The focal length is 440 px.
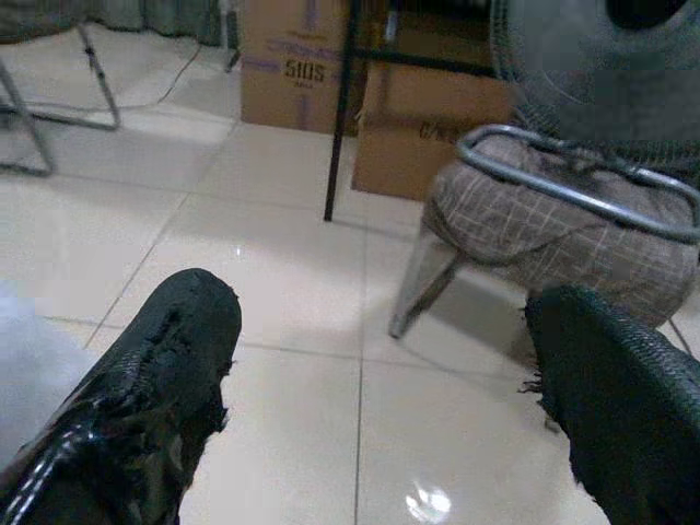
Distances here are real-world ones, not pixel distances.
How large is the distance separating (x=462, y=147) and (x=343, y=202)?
0.63 metres

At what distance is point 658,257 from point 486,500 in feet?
1.51

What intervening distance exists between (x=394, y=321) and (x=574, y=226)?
423 mm

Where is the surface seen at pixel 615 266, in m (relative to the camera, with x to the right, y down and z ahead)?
(0.369, 0.011, 0.618)

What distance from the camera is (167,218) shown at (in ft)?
3.93

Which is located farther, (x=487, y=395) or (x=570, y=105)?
(x=487, y=395)

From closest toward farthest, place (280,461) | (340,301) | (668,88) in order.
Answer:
1. (668,88)
2. (280,461)
3. (340,301)

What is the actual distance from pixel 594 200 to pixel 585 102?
148mm

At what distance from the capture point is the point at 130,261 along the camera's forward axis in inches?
41.25

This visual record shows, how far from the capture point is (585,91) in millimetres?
653

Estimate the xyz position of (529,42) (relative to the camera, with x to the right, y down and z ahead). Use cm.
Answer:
(27.6, -33.1, 68.0)

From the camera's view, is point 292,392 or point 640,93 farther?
point 292,392

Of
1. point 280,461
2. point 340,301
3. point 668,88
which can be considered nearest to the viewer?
point 668,88

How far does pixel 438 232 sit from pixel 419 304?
0.35m

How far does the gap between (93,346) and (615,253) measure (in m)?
0.92

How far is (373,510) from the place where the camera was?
27.30 inches

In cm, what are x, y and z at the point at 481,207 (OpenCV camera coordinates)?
(20.3, -7.8, 68.6)

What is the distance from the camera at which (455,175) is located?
2.362 ft

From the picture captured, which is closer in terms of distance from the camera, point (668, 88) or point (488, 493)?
point (668, 88)

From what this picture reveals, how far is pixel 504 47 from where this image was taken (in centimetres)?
73.0

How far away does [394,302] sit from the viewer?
1.05 meters

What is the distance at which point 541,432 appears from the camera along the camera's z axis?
83.8 centimetres

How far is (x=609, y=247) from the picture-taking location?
0.62 meters
